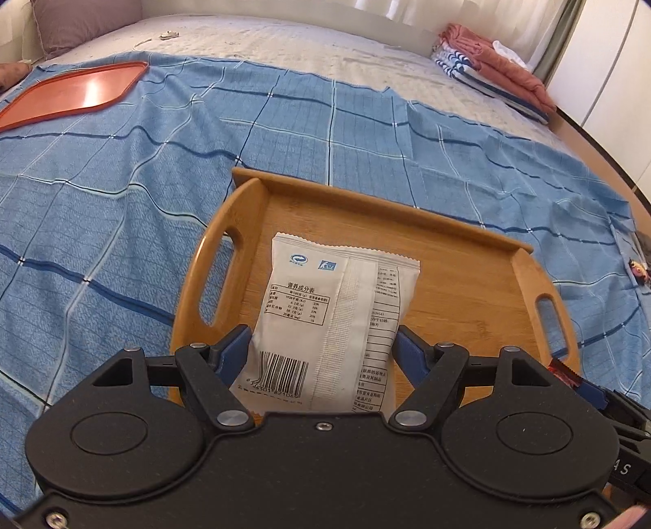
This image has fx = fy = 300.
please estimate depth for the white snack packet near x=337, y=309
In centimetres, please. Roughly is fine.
Maybe 14 cm.
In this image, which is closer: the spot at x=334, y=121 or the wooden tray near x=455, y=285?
The closer one is the wooden tray near x=455, y=285.
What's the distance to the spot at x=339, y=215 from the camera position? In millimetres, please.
Approximately 297 mm.
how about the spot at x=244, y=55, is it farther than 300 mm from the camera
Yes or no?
Yes.
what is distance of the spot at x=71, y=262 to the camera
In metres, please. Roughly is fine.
Its depth is about 0.19 m.
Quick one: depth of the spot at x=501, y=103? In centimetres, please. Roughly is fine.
Maybe 100 cm.
